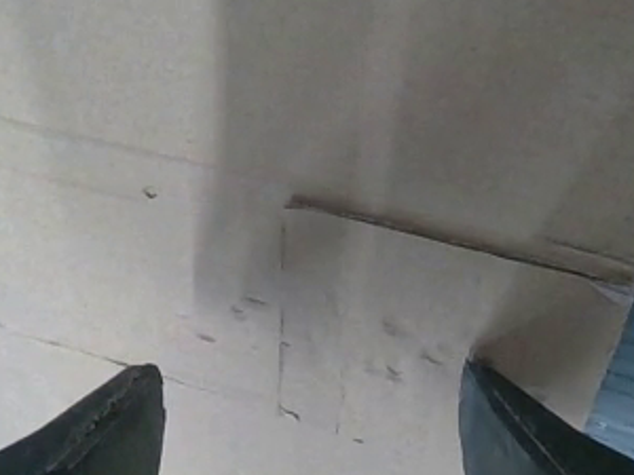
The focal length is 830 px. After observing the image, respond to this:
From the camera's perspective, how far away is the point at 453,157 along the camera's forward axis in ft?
0.410

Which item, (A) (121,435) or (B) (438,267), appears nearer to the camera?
(A) (121,435)

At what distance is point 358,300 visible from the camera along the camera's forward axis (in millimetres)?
149

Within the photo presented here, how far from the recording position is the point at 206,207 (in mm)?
149

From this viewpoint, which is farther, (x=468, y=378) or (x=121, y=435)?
(x=468, y=378)

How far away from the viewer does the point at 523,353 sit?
5.61 inches

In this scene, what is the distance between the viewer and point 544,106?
0.115 meters

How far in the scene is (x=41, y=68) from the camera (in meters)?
0.144

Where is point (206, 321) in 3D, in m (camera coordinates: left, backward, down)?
(0.022, -0.168, 0.017)

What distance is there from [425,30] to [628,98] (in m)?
0.028

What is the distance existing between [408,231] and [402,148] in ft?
0.050

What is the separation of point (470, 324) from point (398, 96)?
0.143 ft

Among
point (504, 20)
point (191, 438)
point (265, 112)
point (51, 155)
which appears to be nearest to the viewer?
point (504, 20)

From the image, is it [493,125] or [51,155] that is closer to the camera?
[493,125]

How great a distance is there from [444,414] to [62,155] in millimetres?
87

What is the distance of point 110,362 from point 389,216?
0.277 ft

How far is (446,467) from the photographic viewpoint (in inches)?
6.60

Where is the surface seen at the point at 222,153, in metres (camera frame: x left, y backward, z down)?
(0.016, -0.140, -0.014)

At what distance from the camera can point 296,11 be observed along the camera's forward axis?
12.0 cm

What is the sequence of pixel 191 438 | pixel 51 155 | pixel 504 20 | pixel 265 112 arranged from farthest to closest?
1. pixel 191 438
2. pixel 51 155
3. pixel 265 112
4. pixel 504 20

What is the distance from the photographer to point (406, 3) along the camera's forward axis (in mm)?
114

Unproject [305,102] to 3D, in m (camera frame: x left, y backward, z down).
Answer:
(0.002, -0.129, -0.021)
